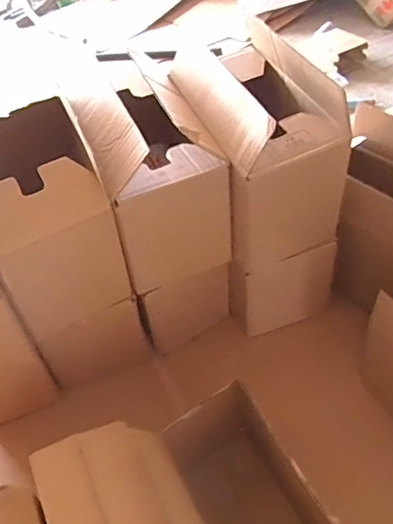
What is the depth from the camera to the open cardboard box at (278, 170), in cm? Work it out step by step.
Edge pixels: (244, 16), (325, 243)
Actual span parallel to the image plane ≈ 29.9 cm
Span in pixels = √((325 - 244)² + (243 - 16)²) = 241 px
Focal length ≈ 520 px
Depth = focal length · actual span / span in pixels = 520 · 29.9 / 241 = 64.5 cm
